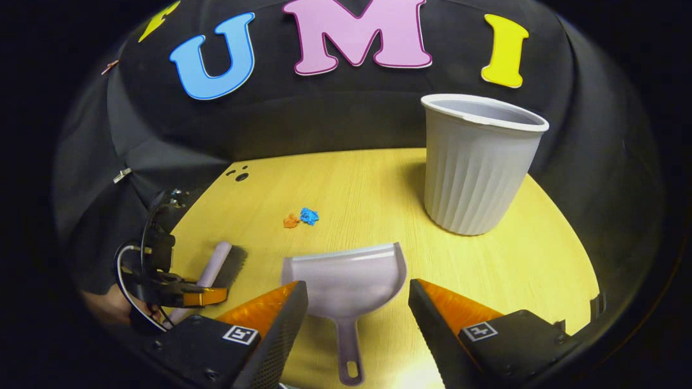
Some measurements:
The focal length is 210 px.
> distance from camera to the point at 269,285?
302 millimeters.
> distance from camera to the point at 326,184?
533 millimeters.
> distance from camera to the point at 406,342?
193 millimeters.
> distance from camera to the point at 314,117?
567 millimeters.
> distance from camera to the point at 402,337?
201 millimeters.
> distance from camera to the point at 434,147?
298 millimeters.
